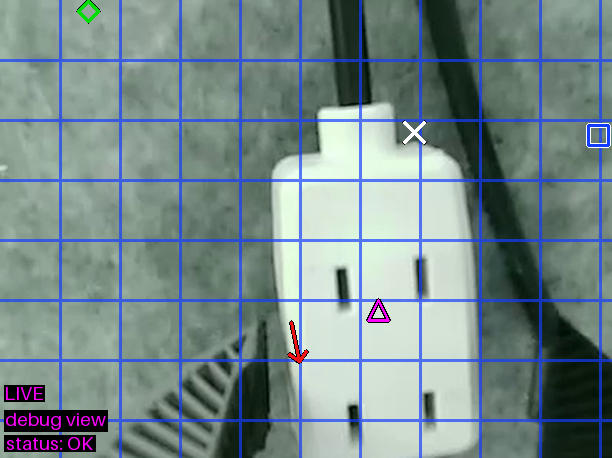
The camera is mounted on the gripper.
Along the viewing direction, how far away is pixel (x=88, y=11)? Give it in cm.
approximately 11.5 centimetres
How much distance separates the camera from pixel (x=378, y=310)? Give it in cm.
approximately 10.7 centimetres
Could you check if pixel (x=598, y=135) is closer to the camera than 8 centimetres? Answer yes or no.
no
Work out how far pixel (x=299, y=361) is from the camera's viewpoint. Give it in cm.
approximately 10.7 centimetres
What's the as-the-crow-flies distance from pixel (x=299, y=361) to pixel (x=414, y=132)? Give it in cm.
approximately 4.8 centimetres
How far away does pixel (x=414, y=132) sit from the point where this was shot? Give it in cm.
approximately 12.8 centimetres
